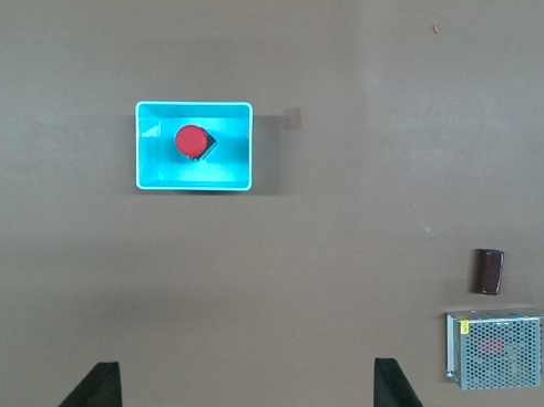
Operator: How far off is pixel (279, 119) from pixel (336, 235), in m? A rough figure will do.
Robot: 0.18
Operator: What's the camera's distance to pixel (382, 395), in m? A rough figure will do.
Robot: 0.14
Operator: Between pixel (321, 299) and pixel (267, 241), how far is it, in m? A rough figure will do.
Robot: 0.11
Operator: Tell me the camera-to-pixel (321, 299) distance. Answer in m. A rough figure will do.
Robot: 0.61
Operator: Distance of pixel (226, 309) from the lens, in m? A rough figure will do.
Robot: 0.61
